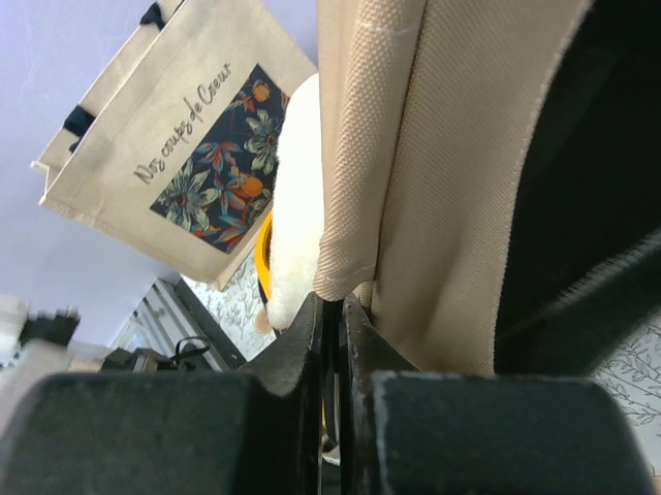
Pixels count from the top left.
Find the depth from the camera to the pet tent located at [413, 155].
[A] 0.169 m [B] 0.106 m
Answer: [B]
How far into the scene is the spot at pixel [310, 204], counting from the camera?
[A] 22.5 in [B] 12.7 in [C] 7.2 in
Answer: [B]
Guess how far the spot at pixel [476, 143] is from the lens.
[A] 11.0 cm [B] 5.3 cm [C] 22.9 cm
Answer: [A]
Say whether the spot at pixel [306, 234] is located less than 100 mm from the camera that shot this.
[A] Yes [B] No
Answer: [B]
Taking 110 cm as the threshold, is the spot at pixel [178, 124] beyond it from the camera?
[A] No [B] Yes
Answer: [A]
